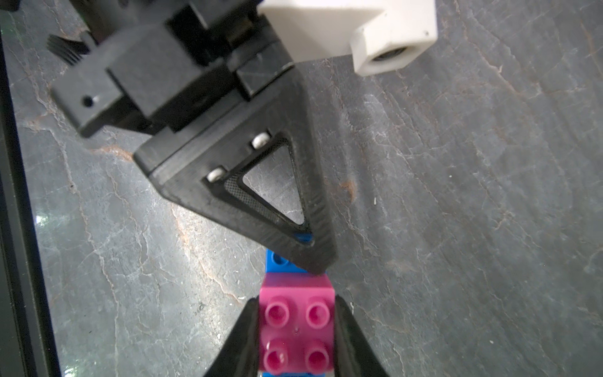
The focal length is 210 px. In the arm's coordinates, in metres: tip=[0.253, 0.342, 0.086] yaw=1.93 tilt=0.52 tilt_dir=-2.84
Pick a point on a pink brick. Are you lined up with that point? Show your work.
Pink brick: at (296, 330)
Where the gripper would land: (297, 308)
Gap right in the picture ≈ -0.001 m
Gap up in the picture ≈ -0.003 m
Picture right, in the arm's axes = (cos(yaw), sin(yaw)) = (cos(1.93), sin(1.93)) = (-0.352, 0.936)
Picture up, in the arm's axes = (-sin(yaw), cos(yaw)) = (-0.936, -0.352)
Move = gap right × picture right + gap up × picture up = -0.001 × (-0.352, 0.936) + (-0.003) × (-0.936, -0.352) = (0.003, 0.000) m
Goal = tip + move = (0.253, 0.342) + (0.003, 0.000) = (0.256, 0.342) m
Length of the move = √(0.003² + 0.000²) = 0.003 m
Lined up (within 0.02 m)? 0.003 < 0.02, so yes
